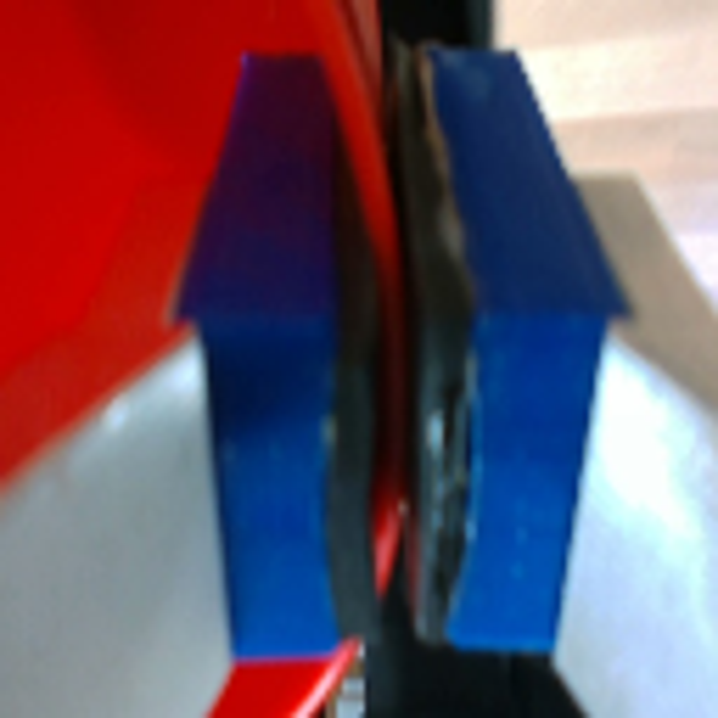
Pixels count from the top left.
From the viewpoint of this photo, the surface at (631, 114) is 36.1 cm away.
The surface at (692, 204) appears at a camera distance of 38.2 cm.
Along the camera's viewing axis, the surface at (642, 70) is 35.0 cm out.
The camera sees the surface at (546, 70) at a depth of 35.5 cm.
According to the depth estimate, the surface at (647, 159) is 37.0 cm from the camera.
